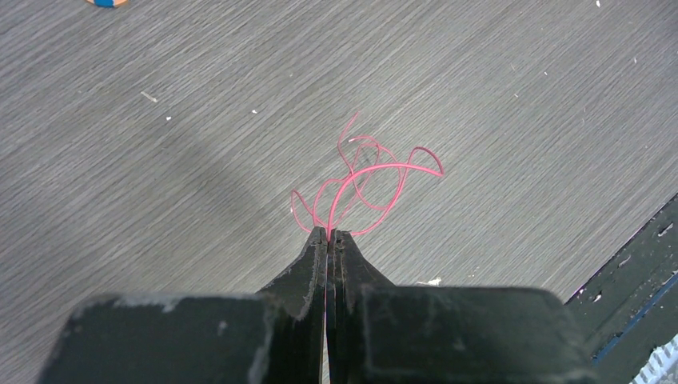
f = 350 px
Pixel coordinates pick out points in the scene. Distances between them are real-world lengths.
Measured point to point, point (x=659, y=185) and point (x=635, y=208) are 0.03 m apart.
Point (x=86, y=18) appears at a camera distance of 0.21 m.
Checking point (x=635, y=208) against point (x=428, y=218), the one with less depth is point (x=428, y=218).
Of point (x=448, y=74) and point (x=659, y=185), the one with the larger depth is point (x=659, y=185).
